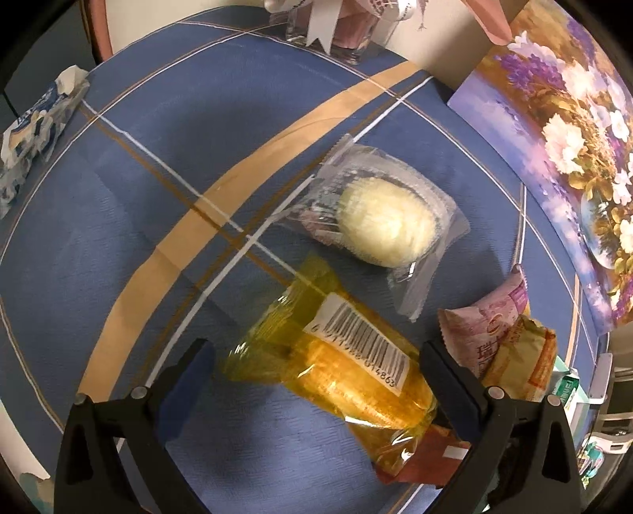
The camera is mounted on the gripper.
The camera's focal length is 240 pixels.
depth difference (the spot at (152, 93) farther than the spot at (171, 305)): 3.1 cm
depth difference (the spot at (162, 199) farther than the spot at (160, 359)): 2.1 cm
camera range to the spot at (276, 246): 14.0 cm
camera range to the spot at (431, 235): 12.2 cm
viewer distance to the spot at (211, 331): 12.1 cm
